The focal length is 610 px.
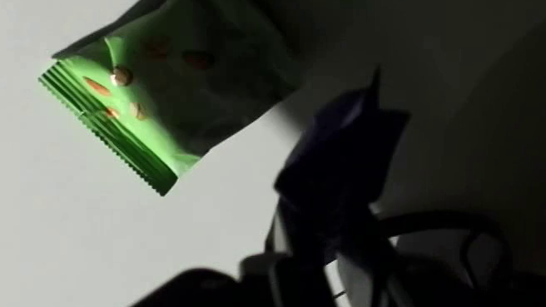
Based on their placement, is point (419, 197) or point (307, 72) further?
point (419, 197)

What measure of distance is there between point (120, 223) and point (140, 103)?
0.117 m

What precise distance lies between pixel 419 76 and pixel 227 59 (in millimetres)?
121

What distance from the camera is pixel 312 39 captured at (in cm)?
30.8

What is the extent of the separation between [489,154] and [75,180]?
0.260 m

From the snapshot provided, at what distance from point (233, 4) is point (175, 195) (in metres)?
0.144

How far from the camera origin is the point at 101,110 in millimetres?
293

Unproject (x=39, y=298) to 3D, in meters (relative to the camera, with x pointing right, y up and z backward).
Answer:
(-0.163, -0.101, -0.408)

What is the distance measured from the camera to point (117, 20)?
0.895 feet

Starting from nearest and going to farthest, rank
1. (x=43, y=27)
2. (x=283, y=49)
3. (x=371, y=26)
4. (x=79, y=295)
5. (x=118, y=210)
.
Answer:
1. (x=43, y=27)
2. (x=283, y=49)
3. (x=371, y=26)
4. (x=118, y=210)
5. (x=79, y=295)

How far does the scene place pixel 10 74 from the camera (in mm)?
277

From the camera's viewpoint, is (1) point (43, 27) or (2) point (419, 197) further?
(2) point (419, 197)

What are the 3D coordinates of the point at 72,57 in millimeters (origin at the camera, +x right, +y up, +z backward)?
(-92, 44, -274)

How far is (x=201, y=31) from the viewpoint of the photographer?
0.263 meters

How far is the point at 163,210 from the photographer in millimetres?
373

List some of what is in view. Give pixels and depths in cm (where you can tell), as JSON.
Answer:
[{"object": "crumpled dark purple sachet", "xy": [340, 160]}, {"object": "half-lit green sachet", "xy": [181, 76], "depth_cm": 27.4}]

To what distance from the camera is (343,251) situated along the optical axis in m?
0.159

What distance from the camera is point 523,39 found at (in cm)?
34.2
